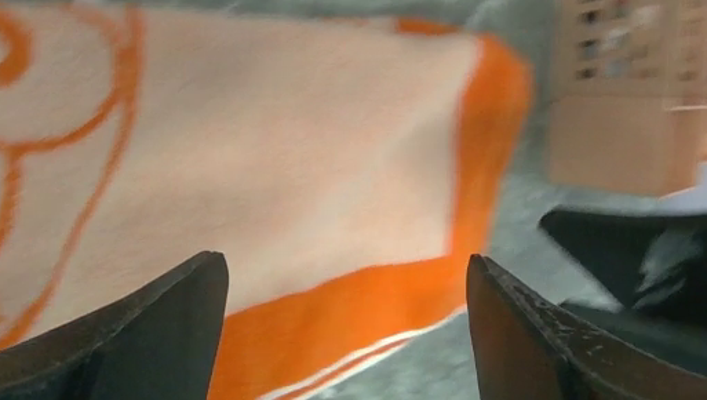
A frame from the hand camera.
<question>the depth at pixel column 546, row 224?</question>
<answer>10.9 in.</answer>
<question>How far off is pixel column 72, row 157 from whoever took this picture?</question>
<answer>8.1 in.</answer>
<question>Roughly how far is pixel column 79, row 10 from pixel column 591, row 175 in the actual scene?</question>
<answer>14.0 in.</answer>
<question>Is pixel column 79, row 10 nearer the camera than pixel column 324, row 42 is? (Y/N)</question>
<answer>Y.</answer>
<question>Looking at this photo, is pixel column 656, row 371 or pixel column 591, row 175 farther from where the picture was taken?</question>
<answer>Pixel column 591, row 175.</answer>
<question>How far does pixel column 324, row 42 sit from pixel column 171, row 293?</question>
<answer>7.2 in.</answer>
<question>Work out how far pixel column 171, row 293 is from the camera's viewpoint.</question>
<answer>4.4 in.</answer>
